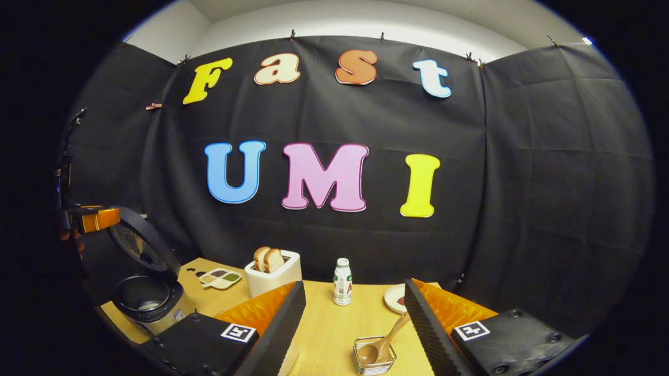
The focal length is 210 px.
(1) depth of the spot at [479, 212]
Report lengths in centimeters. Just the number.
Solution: 82.4
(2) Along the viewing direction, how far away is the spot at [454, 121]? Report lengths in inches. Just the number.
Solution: 32.5
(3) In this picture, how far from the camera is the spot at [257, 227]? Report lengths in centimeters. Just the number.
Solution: 86.4
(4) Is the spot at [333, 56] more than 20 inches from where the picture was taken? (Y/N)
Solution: Y.
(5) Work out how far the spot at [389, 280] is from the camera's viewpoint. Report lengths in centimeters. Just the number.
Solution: 84.0
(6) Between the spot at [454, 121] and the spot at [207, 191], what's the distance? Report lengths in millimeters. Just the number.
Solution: 1264
